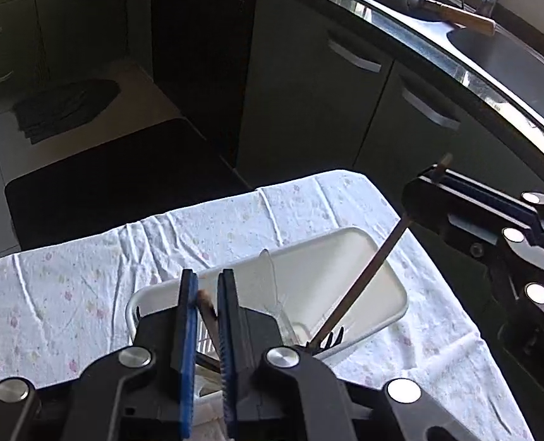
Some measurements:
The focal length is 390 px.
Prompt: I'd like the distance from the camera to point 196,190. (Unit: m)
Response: 1.3

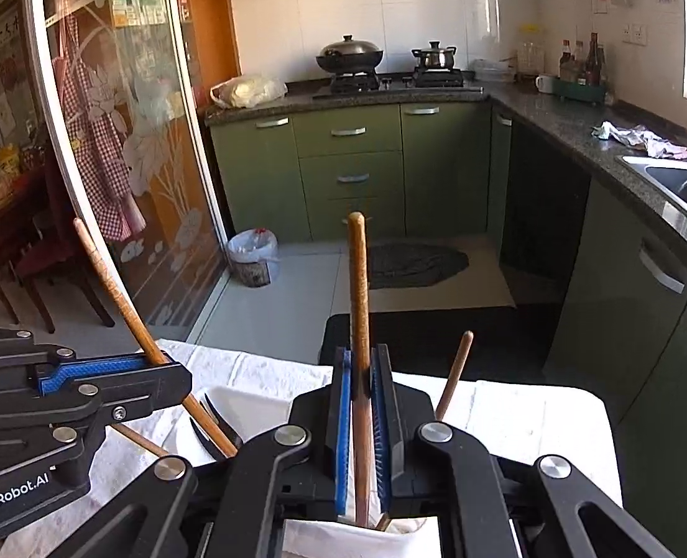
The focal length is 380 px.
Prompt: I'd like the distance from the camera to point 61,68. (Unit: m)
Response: 0.7

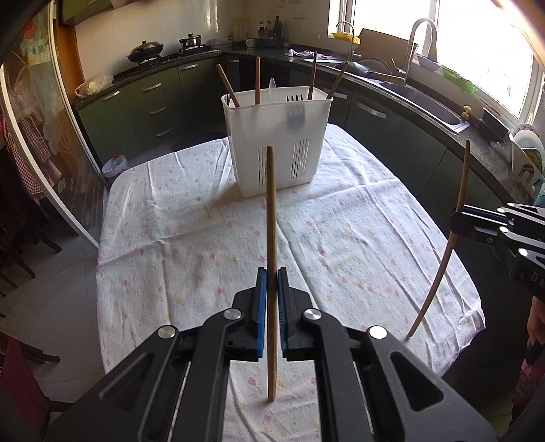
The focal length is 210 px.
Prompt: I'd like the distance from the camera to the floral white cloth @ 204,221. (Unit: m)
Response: 0.3

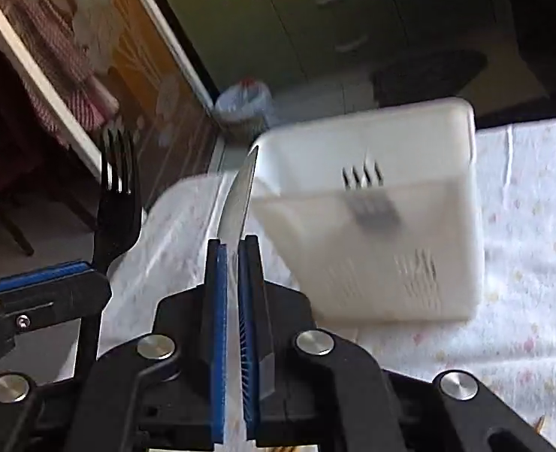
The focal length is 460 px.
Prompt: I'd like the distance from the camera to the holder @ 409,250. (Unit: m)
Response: 0.3

